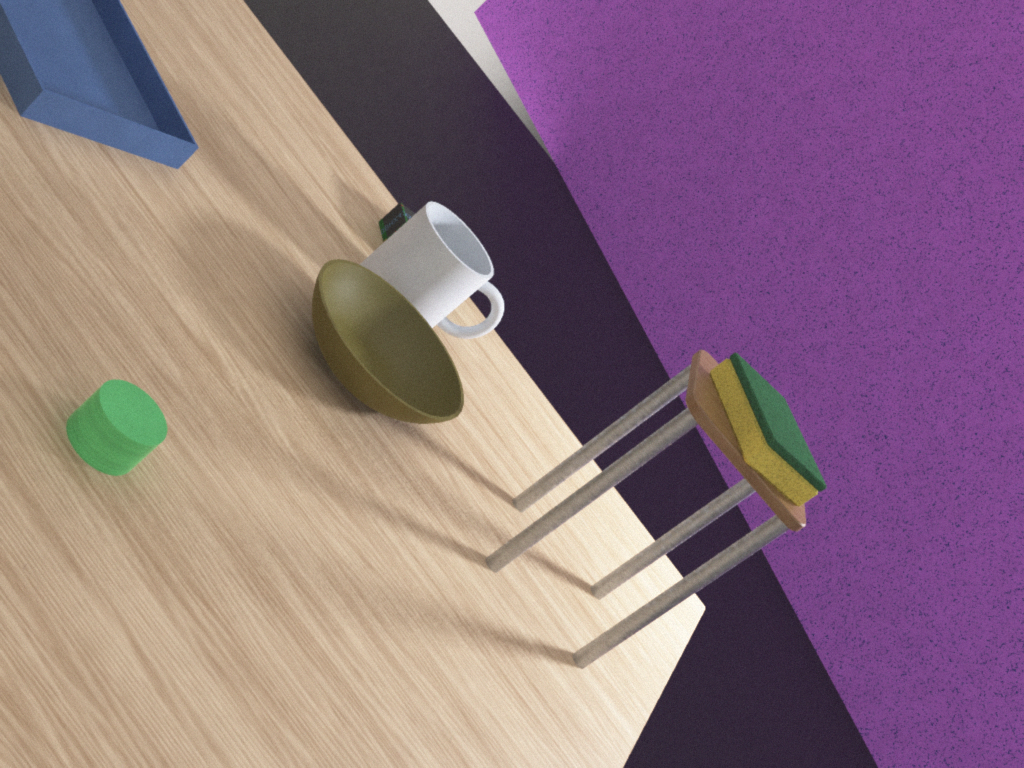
Please determine how far apart the mug at (438, 268) and the bowl at (383, 346) are.
=> Approximately 75 mm
The cylinder at (116, 427) — depth?
=> Approximately 576 mm
So how far away from us is the sponge at (766, 430) in this picture?
=> Approximately 768 mm
In terms of depth, which comes first from the camera: the mug at (438, 268) or the spot at pixel (899, 33)?
=> The mug at (438, 268)
Can you tell how far the bowl at (383, 346) is from the camera?
=> Approximately 905 mm
i need the depth for the spot at pixel (746, 384)
=> Approximately 805 mm
